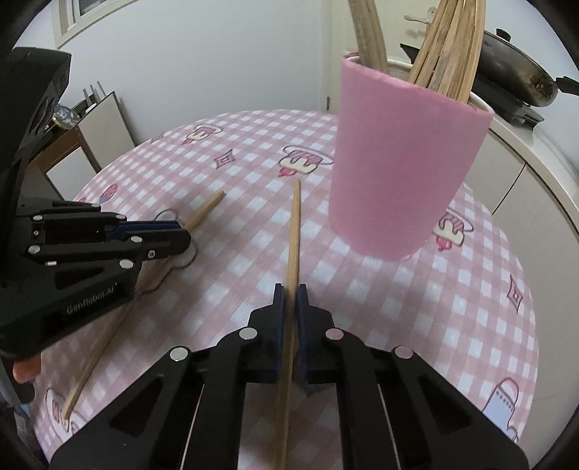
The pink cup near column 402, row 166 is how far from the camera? 8.2 centimetres.
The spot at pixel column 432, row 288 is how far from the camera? 12.2 centimetres.
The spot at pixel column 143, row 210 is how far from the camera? 17.6 centimetres.
